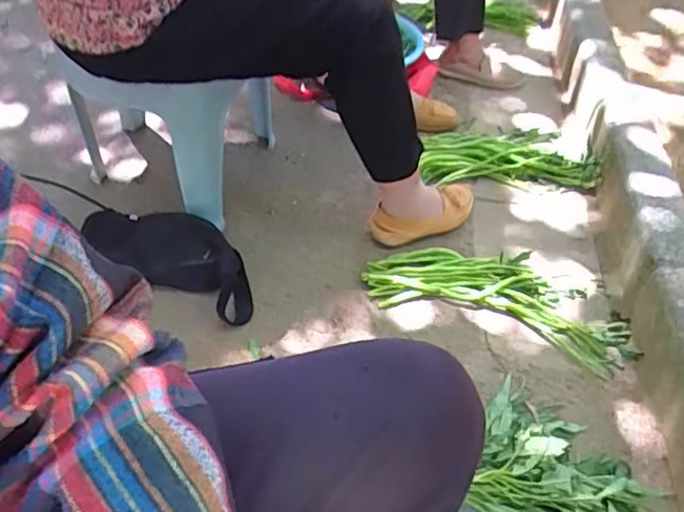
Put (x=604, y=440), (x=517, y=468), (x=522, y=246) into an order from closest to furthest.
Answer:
(x=517, y=468)
(x=604, y=440)
(x=522, y=246)

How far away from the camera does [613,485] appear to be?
833 mm

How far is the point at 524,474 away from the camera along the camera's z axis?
83.2 cm

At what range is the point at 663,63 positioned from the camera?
1.76 metres

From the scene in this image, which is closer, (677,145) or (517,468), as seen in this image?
(517,468)

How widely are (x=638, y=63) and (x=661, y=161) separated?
629 mm

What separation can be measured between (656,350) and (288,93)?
0.95 meters

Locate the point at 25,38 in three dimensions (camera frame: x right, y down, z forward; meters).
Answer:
(-0.870, -0.600, 1.577)

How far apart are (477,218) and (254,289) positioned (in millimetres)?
482

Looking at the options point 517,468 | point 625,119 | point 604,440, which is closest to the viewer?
point 517,468

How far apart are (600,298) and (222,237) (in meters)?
0.69

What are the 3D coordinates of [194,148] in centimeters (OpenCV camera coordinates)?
(-25.0, -18.3, 99.3)

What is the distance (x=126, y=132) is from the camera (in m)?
1.34

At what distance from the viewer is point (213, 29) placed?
3.012 ft

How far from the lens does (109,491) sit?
251mm

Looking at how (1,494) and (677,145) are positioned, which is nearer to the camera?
(1,494)

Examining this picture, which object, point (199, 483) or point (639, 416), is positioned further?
point (639, 416)

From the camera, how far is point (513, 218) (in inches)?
49.72

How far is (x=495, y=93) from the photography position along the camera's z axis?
59.95 inches

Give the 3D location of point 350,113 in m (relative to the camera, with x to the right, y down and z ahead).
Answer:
(0.015, -0.270, 1.126)

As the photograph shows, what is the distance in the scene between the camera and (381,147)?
3.849 feet

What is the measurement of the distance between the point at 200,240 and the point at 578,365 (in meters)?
0.68

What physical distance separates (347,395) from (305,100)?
3.694 feet
